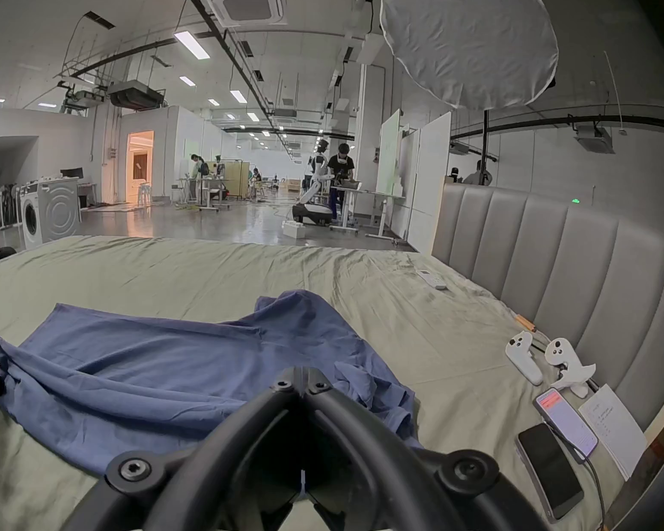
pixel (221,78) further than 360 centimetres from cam yes
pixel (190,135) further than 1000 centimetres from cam no
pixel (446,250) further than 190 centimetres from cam no
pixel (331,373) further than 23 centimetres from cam yes
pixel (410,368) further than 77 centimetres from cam no
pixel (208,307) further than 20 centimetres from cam yes
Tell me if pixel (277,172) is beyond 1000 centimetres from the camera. no
